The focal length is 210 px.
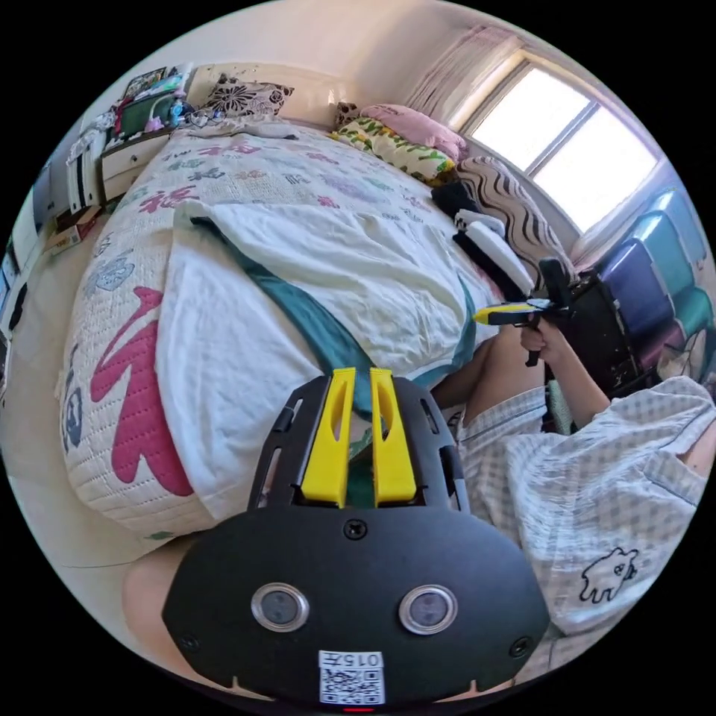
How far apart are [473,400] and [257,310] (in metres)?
0.498

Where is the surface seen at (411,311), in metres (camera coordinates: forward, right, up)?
(0.265, 0.066, 0.071)

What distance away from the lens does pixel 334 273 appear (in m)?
0.235

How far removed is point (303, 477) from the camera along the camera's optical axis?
65 millimetres

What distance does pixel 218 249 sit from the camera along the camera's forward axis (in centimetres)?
18.3

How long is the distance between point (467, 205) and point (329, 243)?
2.491 feet

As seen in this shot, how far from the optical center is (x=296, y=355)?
16.3 centimetres

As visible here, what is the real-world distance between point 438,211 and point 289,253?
0.744 m

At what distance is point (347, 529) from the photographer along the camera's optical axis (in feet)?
0.151

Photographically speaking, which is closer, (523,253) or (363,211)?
(363,211)

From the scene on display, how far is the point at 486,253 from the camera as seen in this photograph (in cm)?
49.7

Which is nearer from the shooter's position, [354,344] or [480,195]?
[354,344]

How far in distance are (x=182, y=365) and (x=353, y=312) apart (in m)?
0.166

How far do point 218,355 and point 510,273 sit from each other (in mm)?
706

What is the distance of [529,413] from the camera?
1.266 ft

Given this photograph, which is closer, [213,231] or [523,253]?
[213,231]

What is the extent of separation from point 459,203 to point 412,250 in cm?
59.1

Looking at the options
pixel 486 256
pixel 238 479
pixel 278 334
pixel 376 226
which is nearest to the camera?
pixel 238 479

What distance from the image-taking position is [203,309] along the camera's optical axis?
0.456 feet

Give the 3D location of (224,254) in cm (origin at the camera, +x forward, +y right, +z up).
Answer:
(18.3, -15.2, 12.3)

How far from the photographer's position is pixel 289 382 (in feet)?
0.501

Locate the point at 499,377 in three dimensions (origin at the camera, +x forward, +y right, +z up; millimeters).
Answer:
(454, 344, -28)

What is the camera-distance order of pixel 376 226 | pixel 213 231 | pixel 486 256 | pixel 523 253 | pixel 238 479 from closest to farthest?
pixel 238 479 → pixel 213 231 → pixel 376 226 → pixel 486 256 → pixel 523 253
